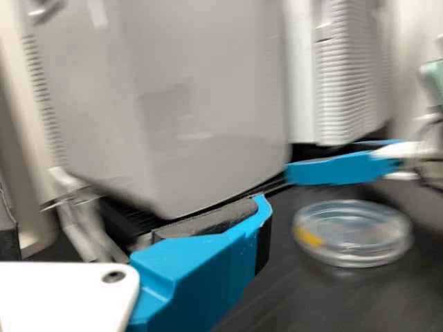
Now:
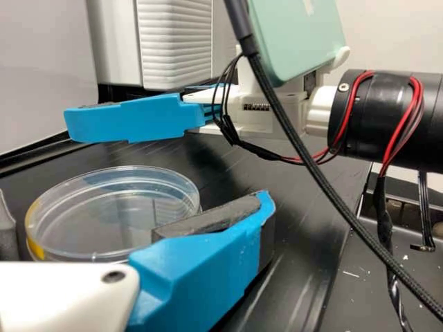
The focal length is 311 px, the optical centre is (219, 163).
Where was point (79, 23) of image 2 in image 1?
[281, 104]
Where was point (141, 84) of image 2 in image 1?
[318, 142]
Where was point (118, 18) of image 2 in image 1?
[304, 97]
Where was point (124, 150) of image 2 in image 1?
[316, 190]
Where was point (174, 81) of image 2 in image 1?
[345, 139]
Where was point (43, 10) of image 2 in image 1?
[265, 99]
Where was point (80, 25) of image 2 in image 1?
[281, 105]
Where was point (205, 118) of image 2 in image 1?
[393, 165]
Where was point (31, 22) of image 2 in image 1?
[259, 107]
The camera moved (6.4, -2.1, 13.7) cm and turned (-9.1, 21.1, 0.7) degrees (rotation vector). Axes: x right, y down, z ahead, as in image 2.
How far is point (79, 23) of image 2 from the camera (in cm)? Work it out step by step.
Match in image 1: (281, 104)
Lens distortion: small
With the camera's turn undone = (281, 104) rotated by (9.1, -21.1, -0.7) degrees = (164, 51)
Parallax in x = 164 − 79 = 85 px
Pixels from centre = 164 − 219 = -55 px
Depth = (focal length × move right − pixels from centre × move ahead) / parallax = (311 × 6.4 − (-55) × 13.7) / 85 = (1990.4 − (-753.5)) / 85 = 2743.9 / 85 = 32.3 cm
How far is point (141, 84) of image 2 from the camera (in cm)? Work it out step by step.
Match in image 1: (318, 142)
Lens distortion: small
With the camera's turn undone = (318, 142) rotated by (9.1, -21.1, -0.7) degrees = (200, 93)
Parallax in x = 200 − 141 = 59 px
Pixels from centre = 200 − 219 = -19 px
Depth = (focal length × move right − pixels from centre × move ahead) / parallax = (311 × 6.4 − (-19) × 13.7) / 59 = (1990.4 − (-260.3)) / 59 = 2250.7 / 59 = 38.1 cm
